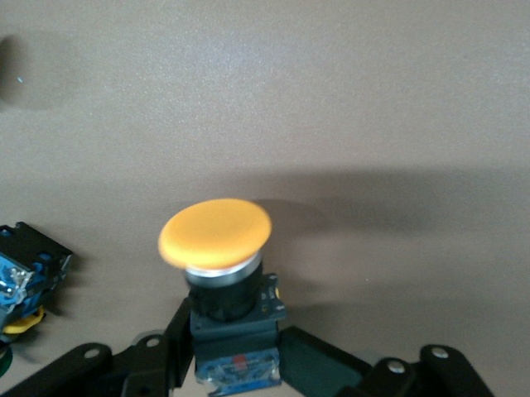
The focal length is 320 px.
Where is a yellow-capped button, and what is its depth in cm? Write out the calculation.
Pixel: (214, 235)
Opposite edges: (159, 237), (270, 231)
Size in the image = √((270 - 159)² + (237 - 231)²) = 111 px
Real size ≈ 4.1 cm
Distance from the camera = focal length × real size / size in the image = 320 × 4.1 / 111 = 11.8 cm
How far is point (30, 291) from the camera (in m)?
0.15
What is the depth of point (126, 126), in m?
0.15
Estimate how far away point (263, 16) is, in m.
0.14
